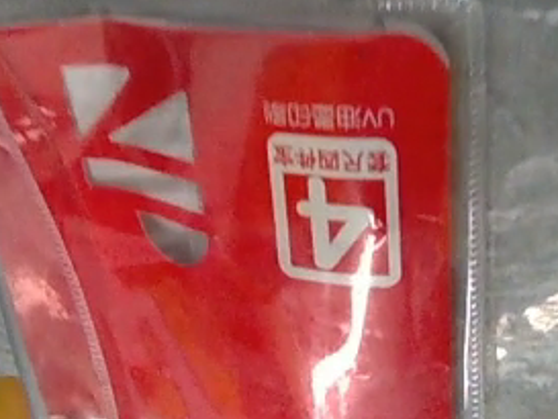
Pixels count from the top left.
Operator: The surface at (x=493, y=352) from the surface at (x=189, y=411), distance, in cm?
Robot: Best guess: 5.4 centimetres.
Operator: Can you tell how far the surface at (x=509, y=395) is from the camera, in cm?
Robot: 12.3 centimetres or so.
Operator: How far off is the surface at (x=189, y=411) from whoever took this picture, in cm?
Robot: The surface at (x=189, y=411) sits about 14.2 centimetres away.
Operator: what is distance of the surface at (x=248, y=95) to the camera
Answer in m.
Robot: 0.105 metres from the camera.
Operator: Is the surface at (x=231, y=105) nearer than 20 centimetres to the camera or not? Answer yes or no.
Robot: Yes.
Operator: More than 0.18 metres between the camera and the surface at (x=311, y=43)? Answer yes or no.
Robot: No.
